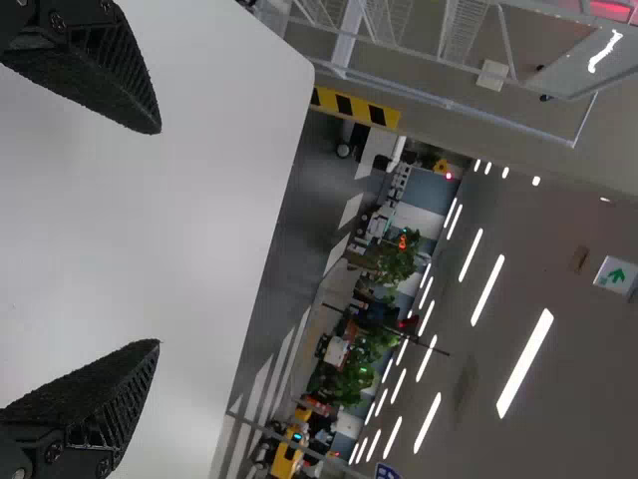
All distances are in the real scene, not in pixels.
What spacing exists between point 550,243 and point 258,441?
5.484 meters

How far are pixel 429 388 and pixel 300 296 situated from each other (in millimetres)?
3882

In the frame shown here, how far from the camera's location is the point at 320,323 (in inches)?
334.59

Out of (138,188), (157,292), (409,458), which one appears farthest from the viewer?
(409,458)

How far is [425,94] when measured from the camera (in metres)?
1.674

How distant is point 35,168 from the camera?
0.683ft

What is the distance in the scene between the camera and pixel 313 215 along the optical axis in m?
4.712

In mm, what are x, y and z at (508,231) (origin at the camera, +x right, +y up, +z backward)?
(3143, 77, -6432)

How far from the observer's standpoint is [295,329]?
635.2 centimetres

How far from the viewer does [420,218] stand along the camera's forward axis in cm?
1481.3

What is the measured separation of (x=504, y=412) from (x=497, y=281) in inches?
94.83

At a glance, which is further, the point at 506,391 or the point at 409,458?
the point at 409,458

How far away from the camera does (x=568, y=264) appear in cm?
390.2

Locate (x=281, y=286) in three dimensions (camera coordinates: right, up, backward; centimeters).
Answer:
(-41.9, -58.4, -447.8)

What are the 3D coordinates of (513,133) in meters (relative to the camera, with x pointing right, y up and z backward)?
(0.949, 0.498, -1.889)

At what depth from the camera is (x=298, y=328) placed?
21.424ft

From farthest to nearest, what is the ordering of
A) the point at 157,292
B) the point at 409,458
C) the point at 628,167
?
the point at 409,458 > the point at 628,167 > the point at 157,292

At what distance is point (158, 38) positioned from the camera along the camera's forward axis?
10.14 inches

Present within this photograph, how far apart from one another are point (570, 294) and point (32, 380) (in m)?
4.289

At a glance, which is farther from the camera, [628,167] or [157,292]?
[628,167]

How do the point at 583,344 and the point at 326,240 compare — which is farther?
the point at 326,240

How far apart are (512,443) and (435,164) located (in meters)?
11.600

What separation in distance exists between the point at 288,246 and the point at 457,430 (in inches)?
144.54
